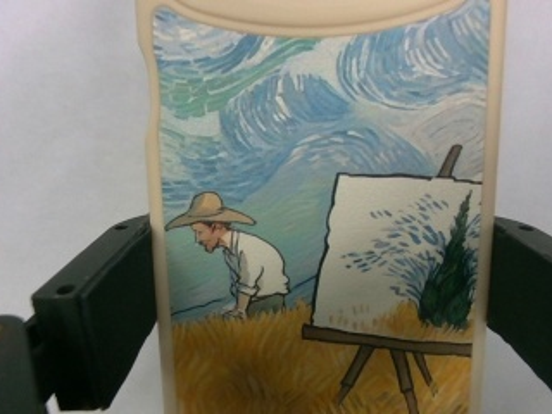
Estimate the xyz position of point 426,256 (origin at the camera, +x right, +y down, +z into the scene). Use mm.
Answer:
(31, 10, 76)

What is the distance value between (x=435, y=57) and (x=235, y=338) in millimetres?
70

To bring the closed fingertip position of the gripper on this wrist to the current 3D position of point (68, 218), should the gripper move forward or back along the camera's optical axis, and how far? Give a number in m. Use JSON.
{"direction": "forward", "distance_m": 0.023}

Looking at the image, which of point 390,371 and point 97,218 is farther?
point 97,218

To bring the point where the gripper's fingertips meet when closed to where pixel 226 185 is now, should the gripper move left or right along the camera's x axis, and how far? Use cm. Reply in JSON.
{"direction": "left", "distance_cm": 2.3}

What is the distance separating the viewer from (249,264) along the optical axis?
0.255 ft

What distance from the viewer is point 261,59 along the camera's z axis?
73 mm

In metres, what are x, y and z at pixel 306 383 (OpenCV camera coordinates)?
(0.007, 0.038, 0.080)

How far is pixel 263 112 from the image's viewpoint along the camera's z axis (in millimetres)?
74

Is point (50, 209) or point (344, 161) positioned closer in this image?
point (344, 161)

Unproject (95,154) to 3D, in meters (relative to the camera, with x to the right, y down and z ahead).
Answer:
(-0.064, -0.019, 0.135)

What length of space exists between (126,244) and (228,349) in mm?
31

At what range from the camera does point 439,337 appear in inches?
3.11

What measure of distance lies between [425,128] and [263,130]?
0.105ft

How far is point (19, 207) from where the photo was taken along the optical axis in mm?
136

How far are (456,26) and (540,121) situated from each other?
7.7 centimetres

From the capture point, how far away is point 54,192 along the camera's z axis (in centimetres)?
13.5

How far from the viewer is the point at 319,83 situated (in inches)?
2.87

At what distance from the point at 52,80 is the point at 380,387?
0.15 metres

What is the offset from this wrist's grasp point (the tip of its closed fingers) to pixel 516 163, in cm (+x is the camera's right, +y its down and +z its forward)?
(6.8, -2.1, 1.1)

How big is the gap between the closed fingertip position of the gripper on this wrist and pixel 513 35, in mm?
94

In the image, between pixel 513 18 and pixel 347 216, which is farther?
pixel 513 18

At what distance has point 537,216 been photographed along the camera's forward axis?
123mm

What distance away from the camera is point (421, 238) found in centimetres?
7.5
